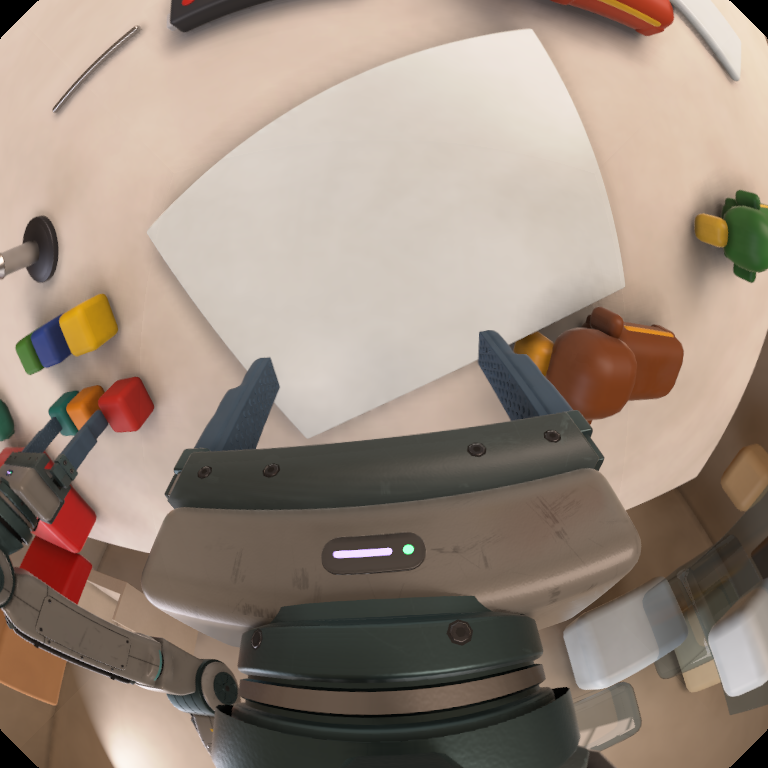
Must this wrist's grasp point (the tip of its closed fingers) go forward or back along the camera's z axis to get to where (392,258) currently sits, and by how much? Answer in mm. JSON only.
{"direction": "forward", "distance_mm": 41}

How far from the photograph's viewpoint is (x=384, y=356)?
0.246 meters

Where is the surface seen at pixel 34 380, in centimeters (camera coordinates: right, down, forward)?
(-54.1, -0.5, 26.0)

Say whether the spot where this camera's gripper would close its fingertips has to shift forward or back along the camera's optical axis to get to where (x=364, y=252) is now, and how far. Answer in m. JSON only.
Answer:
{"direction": "forward", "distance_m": 0.038}

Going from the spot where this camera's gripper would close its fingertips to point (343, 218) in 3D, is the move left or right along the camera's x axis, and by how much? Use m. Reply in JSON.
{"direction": "left", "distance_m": 0.023}

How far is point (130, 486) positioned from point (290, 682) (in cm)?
55.8

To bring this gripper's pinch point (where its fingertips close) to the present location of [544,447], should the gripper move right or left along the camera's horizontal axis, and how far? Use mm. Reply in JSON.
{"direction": "right", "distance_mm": 43}

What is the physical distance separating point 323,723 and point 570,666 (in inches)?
69.81

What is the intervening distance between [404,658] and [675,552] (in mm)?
2327

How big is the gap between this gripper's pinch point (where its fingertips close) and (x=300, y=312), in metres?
0.092

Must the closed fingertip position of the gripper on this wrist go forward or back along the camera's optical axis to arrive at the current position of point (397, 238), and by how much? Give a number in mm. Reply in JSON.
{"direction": "forward", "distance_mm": 34}

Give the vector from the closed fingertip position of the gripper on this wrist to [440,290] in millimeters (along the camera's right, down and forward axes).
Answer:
(46, -55, 55)

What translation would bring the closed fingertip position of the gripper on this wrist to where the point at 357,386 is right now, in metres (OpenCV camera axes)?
(-0.018, 0.015, 0.097)

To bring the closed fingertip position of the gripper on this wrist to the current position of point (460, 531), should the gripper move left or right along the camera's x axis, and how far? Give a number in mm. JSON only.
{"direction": "right", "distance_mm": 19}

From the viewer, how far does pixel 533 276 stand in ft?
0.699

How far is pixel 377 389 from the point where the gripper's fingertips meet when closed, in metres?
0.101

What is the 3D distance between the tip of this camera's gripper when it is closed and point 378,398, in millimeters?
108

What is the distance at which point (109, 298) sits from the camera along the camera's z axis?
22.2 centimetres

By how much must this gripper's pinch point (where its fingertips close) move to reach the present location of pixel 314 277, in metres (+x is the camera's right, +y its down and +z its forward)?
(-0.045, -0.063, 0.046)

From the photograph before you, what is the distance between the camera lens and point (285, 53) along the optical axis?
0.425ft
